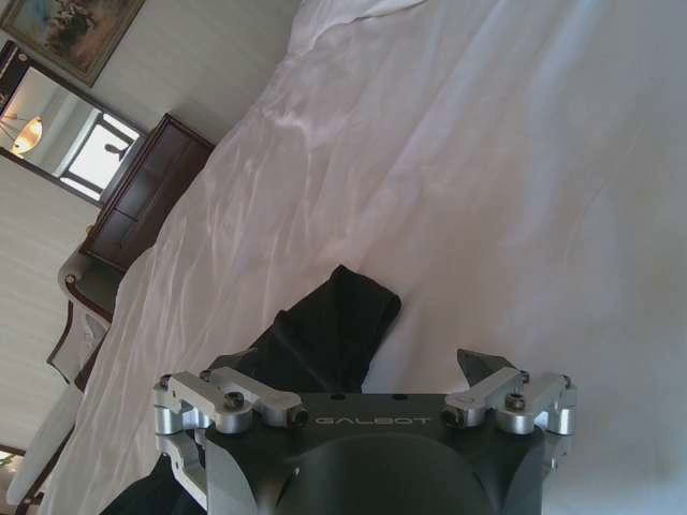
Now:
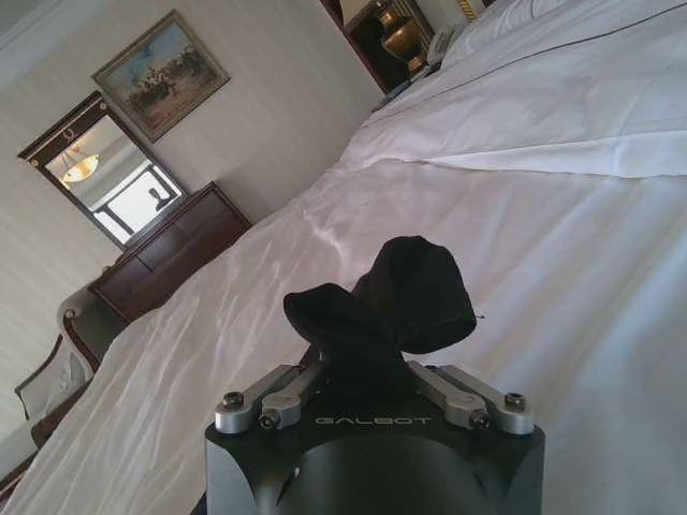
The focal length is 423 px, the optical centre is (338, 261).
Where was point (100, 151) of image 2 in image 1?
[40, 112]
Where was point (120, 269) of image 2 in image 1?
[104, 226]
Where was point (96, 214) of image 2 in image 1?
[61, 178]
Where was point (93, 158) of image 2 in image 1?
[35, 121]
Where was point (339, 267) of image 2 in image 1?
[304, 140]
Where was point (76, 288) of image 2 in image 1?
[68, 254]
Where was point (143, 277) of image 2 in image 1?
[129, 228]
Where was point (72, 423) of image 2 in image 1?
[107, 355]
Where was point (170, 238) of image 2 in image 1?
[142, 183]
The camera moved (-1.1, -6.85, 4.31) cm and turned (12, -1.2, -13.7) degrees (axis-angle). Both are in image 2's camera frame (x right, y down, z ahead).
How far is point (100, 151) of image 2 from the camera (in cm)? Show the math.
Same point in image 1: (40, 112)
Lens distortion: small
Corrected for the turn = (40, 112) rotated by (-12, 1.2, 13.7) degrees = (101, 147)
Disparity in y = 147 - 151 = -4 px, too small to triangulate
Depth ≈ 318.6 cm
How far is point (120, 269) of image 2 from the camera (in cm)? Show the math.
Same point in image 1: (104, 226)
Lens distortion: small
Corrected for the turn = (104, 226) rotated by (-12, 1.2, 13.7) degrees = (122, 261)
Disparity in y = 261 - 269 = -8 px, too small to triangulate
Depth ≈ 297.7 cm
